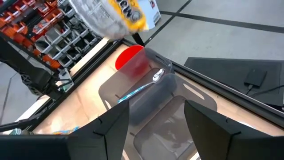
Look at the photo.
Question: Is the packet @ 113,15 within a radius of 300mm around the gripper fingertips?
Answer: yes

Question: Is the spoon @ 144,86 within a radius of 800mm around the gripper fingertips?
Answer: yes

